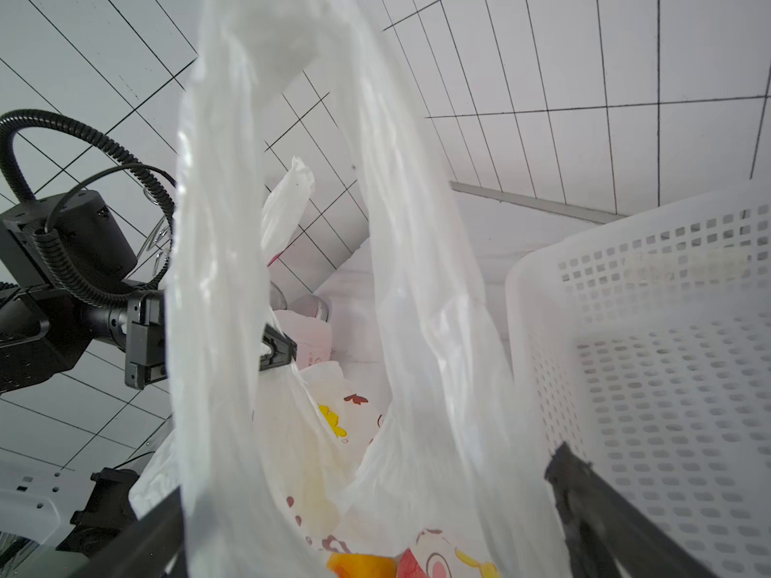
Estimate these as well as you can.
Figure out the distance from the fingertips to the white perforated basket at (691, 350). Use inches.
Approx. 14.1 inches.
